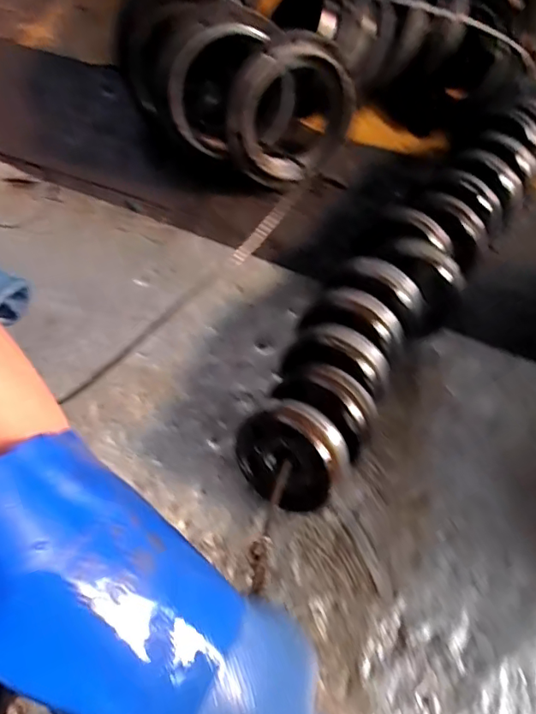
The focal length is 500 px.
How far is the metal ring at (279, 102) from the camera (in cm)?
70.8
